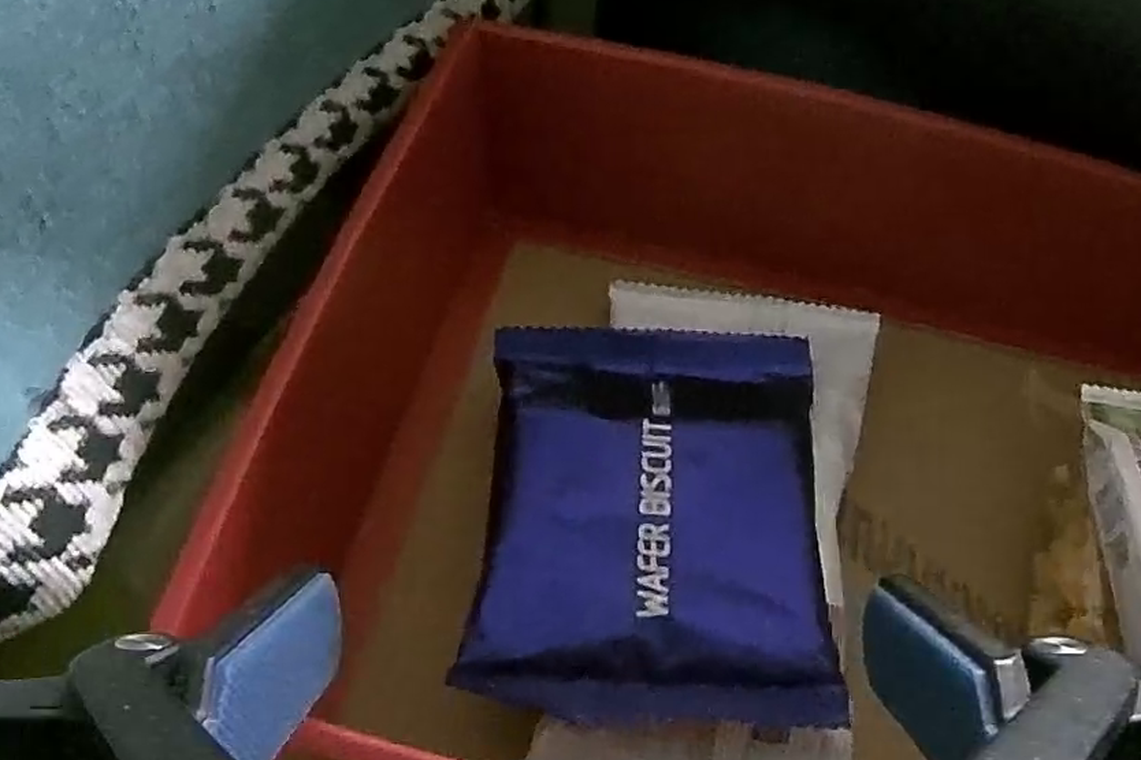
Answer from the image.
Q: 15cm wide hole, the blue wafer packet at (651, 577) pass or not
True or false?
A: true
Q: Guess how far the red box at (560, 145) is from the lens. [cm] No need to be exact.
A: 27cm
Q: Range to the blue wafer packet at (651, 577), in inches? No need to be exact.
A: 8in
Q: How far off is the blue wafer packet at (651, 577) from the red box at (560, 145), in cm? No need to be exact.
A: 13cm
